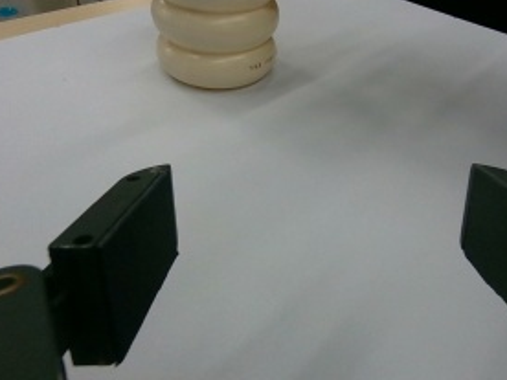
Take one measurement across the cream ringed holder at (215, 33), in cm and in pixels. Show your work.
Real span ≈ 9.8 cm
Opposite edges: (151, 14), (278, 14)
Span in pixels = 278 - 151 = 127 px
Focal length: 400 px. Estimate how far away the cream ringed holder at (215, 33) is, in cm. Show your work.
Depth = focal length * real span / span in pixels = 400 * 9.8 / 127 = 30.9 cm
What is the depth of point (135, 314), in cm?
7.7
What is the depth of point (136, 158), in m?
0.259
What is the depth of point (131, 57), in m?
0.361
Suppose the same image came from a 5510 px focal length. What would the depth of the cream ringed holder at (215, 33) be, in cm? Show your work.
Depth = focal length * real span / span in pixels = 5510 * 9.8 / 127 = 425.2 cm
